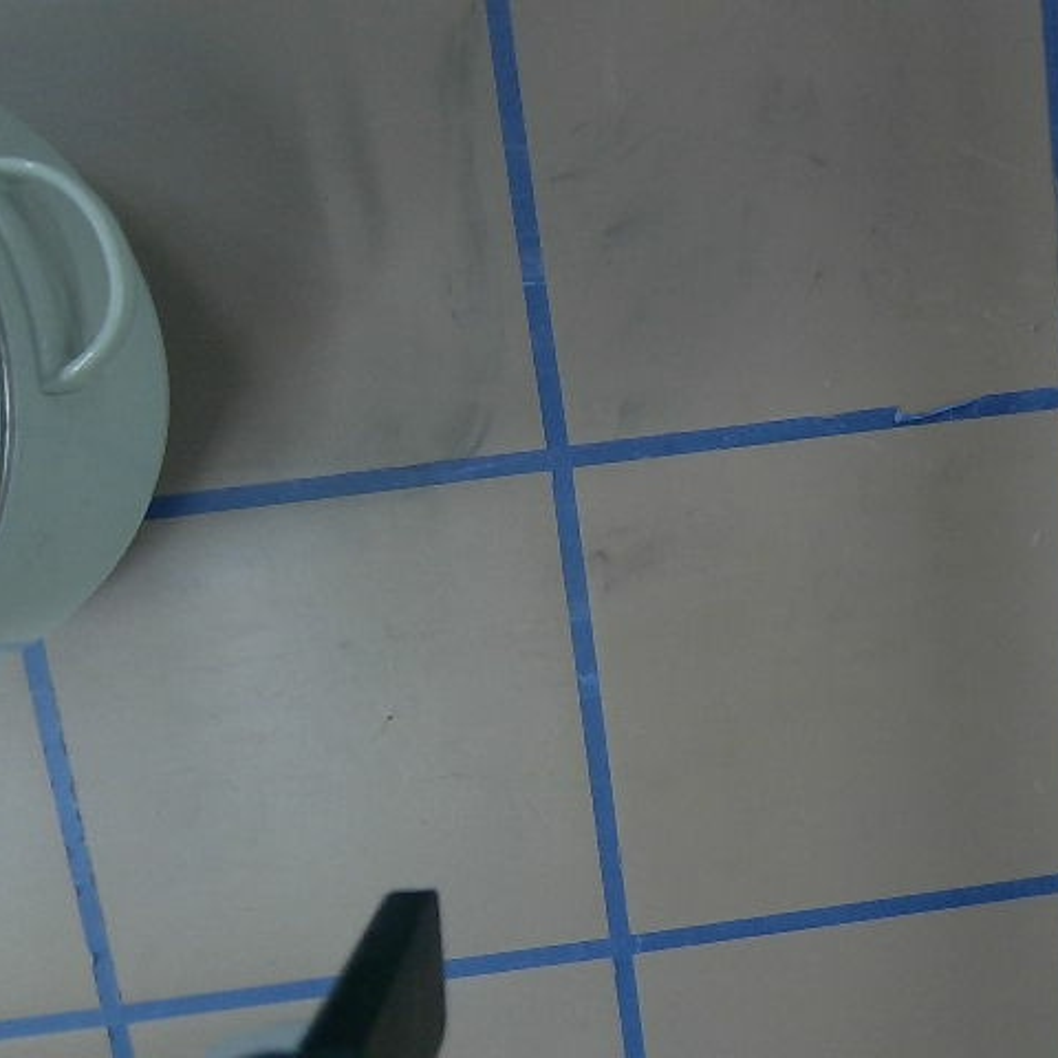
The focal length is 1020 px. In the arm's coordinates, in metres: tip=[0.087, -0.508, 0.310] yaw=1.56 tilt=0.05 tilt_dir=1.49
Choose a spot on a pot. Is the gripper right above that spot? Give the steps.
Pot: pixel (62, 380)
Going straight down, the gripper lands at: (662, 591)
Gap right in the picture ≈ -0.194 m
Gap up in the picture ≈ 0.092 m
Picture right, in the arm's axes = (cos(yaw), sin(yaw)) = (cos(1.56), sin(1.56)) = (0.011, 1.000)
Picture up, in the arm's axes = (-sin(yaw), cos(yaw)) = (-1.000, 0.011)
Move = gap right × picture right + gap up × picture up = -0.194 × (0.011, 1.000) + 0.092 × (-1.000, 0.011) = (-0.094, -0.193) m
Goal = tip + move = (0.087, -0.508) + (-0.094, -0.193) = (-0.007, -0.701) m
Length of the move = √((-0.094)² + (-0.193)²) = 0.215 m
Lined up (within 0.02 m)? 0.215 ≥ 0.02, so no
